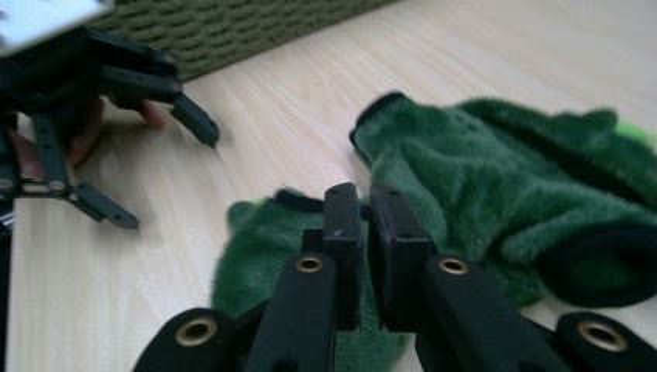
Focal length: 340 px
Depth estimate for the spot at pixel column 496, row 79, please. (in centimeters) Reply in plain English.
The spot at pixel column 496, row 79 is at a depth of 27.8 centimeters.
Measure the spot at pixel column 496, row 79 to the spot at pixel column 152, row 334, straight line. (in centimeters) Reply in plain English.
Measured point to point, the spot at pixel column 496, row 79 and the spot at pixel column 152, row 334 are 30.5 centimeters apart.
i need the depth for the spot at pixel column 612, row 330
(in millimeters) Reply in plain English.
From the viewpoint of this photo, the spot at pixel column 612, row 330 is 55 millimeters away.
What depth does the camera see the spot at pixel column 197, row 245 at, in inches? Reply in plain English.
From where the picture was taken, the spot at pixel column 197, row 245 is about 8.4 inches away.
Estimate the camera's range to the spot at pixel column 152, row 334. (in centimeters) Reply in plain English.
From where the picture was taken, the spot at pixel column 152, row 334 is about 18.4 centimeters away.
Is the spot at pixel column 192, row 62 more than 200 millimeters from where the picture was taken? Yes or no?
yes
